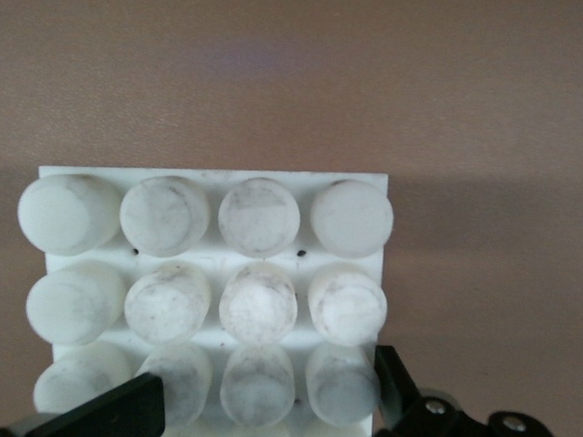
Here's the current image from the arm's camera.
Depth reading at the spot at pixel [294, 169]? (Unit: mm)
143 mm
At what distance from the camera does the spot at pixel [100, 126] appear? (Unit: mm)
137 mm
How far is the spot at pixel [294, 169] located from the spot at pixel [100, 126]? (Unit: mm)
76 mm
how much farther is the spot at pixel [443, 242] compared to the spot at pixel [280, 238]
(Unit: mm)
29 mm
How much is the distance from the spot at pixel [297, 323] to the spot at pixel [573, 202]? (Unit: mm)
128 mm
